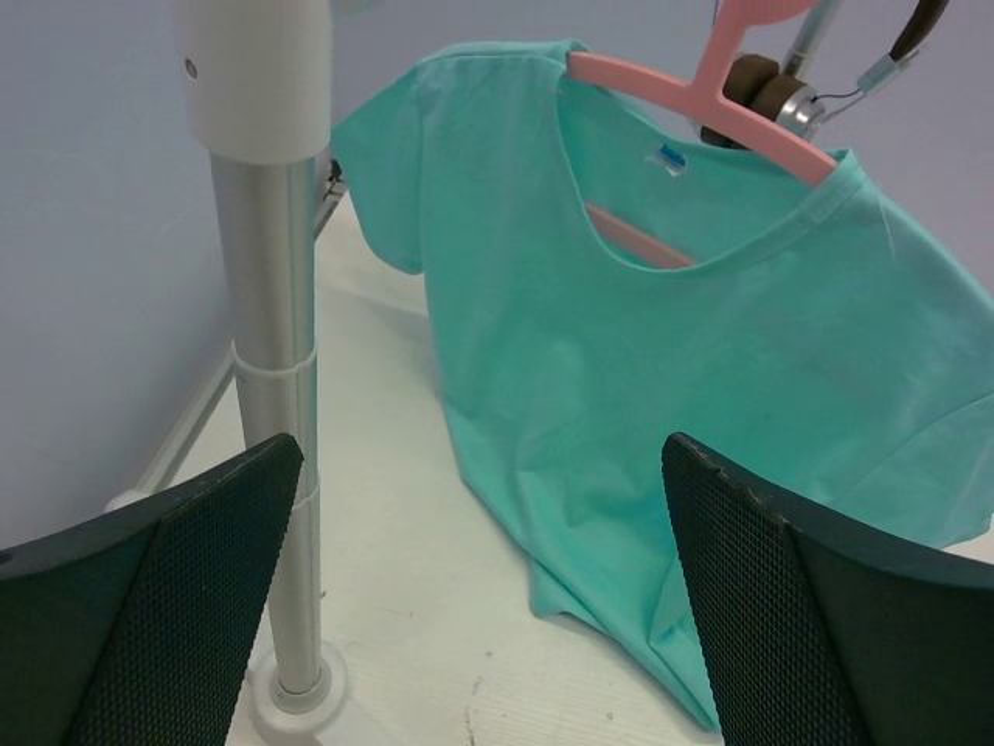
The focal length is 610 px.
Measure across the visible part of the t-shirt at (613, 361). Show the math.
Real span: about 35.4 cm
Endpoints: (462, 472), (867, 176)
Apparent span = sqrt((867 - 462)^2 + (472 - 176)^2) = 502 px
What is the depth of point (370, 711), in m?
0.393
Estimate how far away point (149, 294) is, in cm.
46.9
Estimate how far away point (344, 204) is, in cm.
73.7
